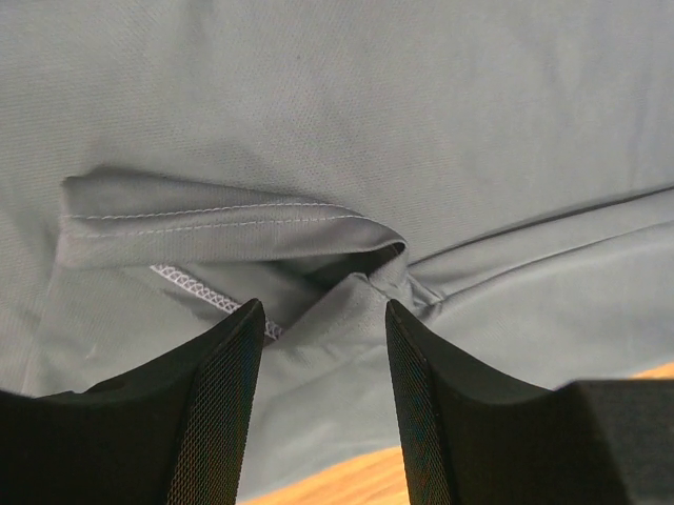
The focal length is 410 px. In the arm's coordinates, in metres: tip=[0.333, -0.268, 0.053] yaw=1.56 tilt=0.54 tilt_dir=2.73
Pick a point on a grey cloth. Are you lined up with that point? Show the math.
Grey cloth: at (478, 146)
Spot straight below the gripper: (307, 272)
Offset right in the image ≈ 0.074 m
Offset up in the image ≈ 0.051 m
Image right, in the arm's axes = (cos(yaw), sin(yaw)) = (cos(1.56), sin(1.56)) = (0.011, 1.000)
Image up, in the arm's axes = (-sin(yaw), cos(yaw)) = (-1.000, 0.011)
Move = offset right × image right + offset up × image up = 0.074 × (0.011, 1.000) + 0.051 × (-1.000, 0.011) = (-0.050, 0.075) m
New position = tip + move = (0.333, -0.268) + (-0.050, 0.075) = (0.283, -0.193) m
Length of the move = √((-0.050)² + 0.075²) = 0.090 m
Lined up (within 0.02 m)? 0.090 ≥ 0.02, so no
